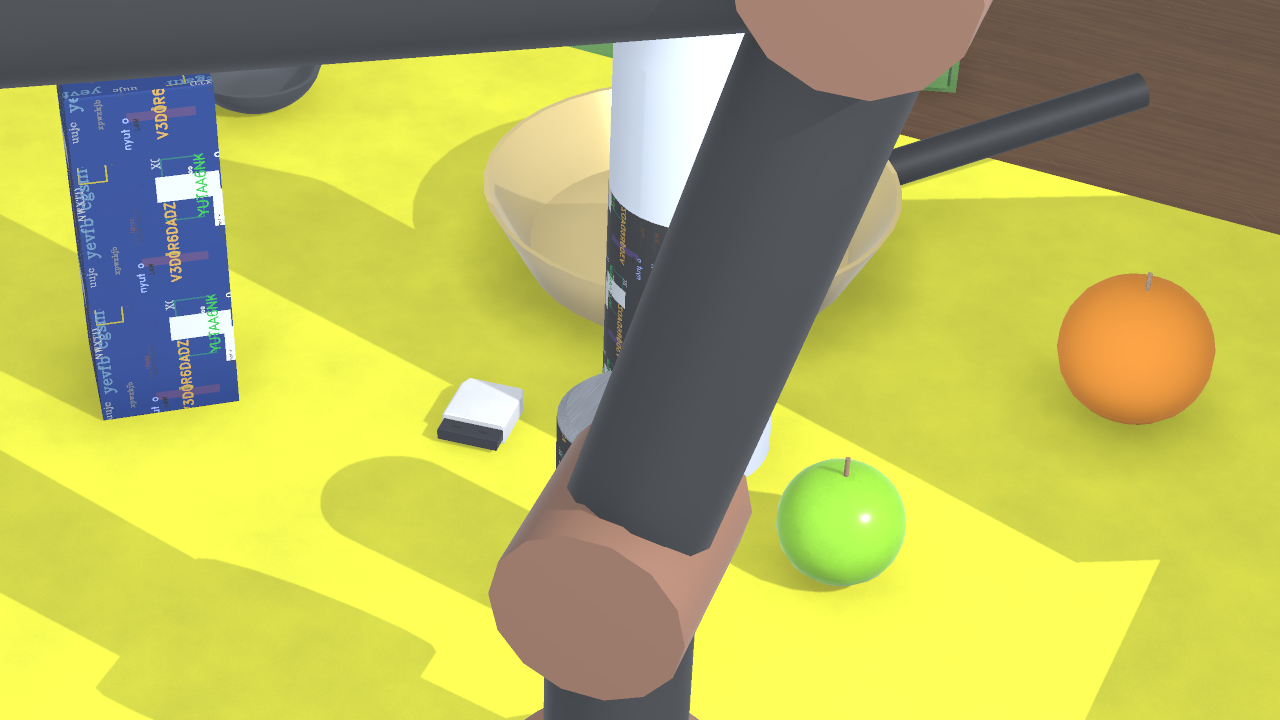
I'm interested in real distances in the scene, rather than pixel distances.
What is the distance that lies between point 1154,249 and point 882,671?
0.415m

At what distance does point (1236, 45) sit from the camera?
3606mm

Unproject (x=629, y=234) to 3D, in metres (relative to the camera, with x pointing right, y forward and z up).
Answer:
(-0.005, 1.099, 0.060)

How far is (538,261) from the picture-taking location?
4.148ft

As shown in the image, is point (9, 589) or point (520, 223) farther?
point (520, 223)

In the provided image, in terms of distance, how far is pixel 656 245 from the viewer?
109.1 cm

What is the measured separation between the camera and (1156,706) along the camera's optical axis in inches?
41.55

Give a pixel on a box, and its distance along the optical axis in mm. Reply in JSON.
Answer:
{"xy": [151, 241], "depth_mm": 1147}

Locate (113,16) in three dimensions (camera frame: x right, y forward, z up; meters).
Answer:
(-0.171, 0.751, 0.111)

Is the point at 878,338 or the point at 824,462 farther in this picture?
the point at 878,338

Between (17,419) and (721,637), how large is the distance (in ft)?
1.283

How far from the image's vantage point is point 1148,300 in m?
1.192

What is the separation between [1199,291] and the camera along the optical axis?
1336 mm

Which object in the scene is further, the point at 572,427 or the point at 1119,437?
the point at 1119,437

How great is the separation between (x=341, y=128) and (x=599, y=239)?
0.206 metres

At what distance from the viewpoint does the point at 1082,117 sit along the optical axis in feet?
4.521

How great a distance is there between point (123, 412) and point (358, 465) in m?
0.129

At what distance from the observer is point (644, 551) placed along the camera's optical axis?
2.764 feet
